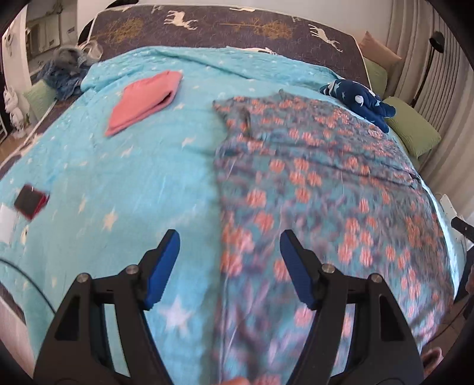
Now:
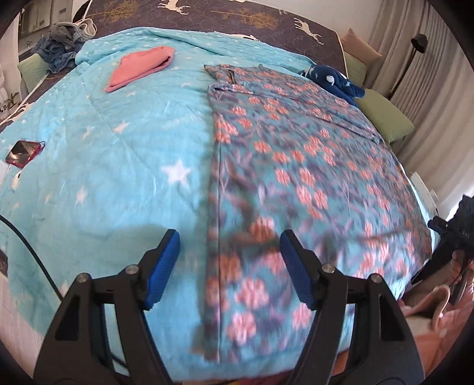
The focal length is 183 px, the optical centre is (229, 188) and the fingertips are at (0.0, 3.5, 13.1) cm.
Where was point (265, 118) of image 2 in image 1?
[292, 204]
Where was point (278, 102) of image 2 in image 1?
[308, 163]
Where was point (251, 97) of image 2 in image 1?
[273, 162]
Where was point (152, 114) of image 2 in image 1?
[145, 203]
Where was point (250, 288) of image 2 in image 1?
out of view
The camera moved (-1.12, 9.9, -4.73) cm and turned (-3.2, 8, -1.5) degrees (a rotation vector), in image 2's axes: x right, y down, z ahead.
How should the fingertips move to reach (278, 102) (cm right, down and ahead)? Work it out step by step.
In image 1: (308, 163)
Lens distortion: too large to triangulate
Estimated depth ≈ 26.6 cm
Right of the camera ≈ 7.9 cm
Down from the camera ≈ -13.9 cm
From the fingertips = (right, down, depth) - fingertips = (7.9, -13.9, 26.6) - (0.0, 3.5, 13.1) = (7.9, -17.4, 13.5) cm
Would closing now pinch that exact spot? no
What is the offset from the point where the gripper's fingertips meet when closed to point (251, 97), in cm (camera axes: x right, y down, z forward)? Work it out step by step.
In image 1: (273, 162)
Lens distortion: too large to triangulate
Estimated depth ≈ 25.5 cm
Right of the camera ≈ 3.4 cm
Down from the camera ≈ -13.9 cm
From the fingertips = (right, down, depth) - fingertips = (3.4, -13.9, 25.5) - (0.0, 3.5, 13.1) = (3.4, -17.4, 12.4) cm
Would closing now pinch that exact spot? no
